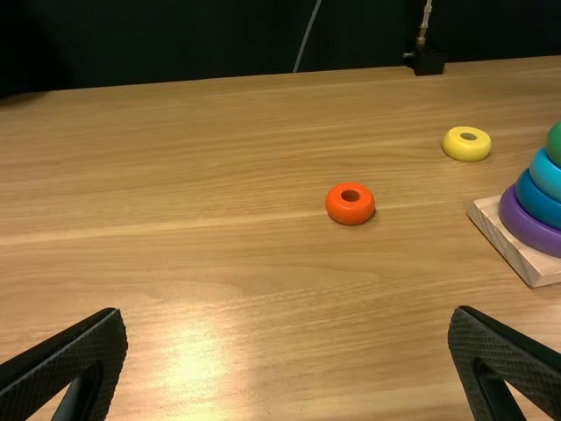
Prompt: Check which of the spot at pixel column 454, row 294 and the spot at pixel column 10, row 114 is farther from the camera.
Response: the spot at pixel column 10, row 114

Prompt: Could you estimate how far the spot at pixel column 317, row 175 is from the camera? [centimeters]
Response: 35.9 cm

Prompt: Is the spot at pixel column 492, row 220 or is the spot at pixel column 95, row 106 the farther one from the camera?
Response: the spot at pixel column 95, row 106

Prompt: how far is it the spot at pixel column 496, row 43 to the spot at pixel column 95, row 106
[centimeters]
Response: 69.7 cm

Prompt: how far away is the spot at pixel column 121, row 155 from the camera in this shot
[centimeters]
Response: 40.4 cm

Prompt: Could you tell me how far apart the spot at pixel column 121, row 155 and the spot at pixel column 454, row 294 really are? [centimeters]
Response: 37.4 cm

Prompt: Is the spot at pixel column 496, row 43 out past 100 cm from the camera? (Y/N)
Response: N

